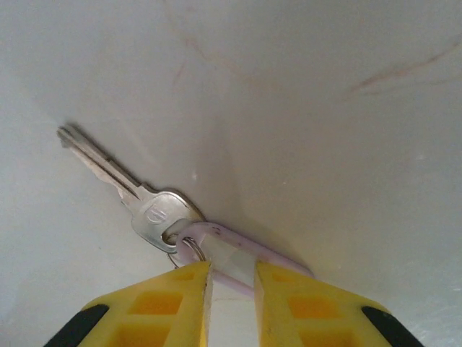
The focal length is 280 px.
> Shifting the silver key seen at (x=160, y=217) which way, right or left in the camera view, would widen the horizontal gap between it and the lilac tag seen at (x=238, y=242)?
Left
> Would shifting the lilac tag seen at (x=238, y=242) a little to the left in the picture bring it closer to the silver key seen at (x=160, y=217) there?
Yes
